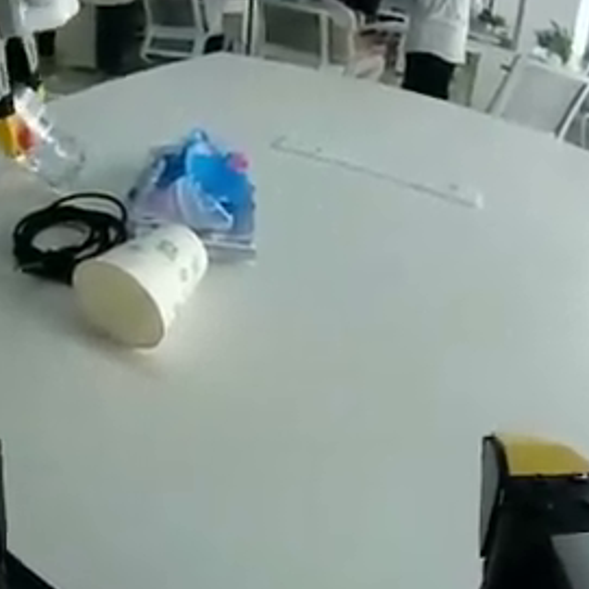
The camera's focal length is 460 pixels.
Prompt: Before I do anything, I need to know how wide the cup at (135, 287) is. (in mm)
Response: Roughly 63 millimeters.

Prompt: Along the viewing direction, how far away is the cup at (135, 287) (mm)?
Response: Roughly 285 millimeters.

Prompt: Guess the length of the cup at (135, 287). (in mm)
Response: Roughly 96 millimeters.

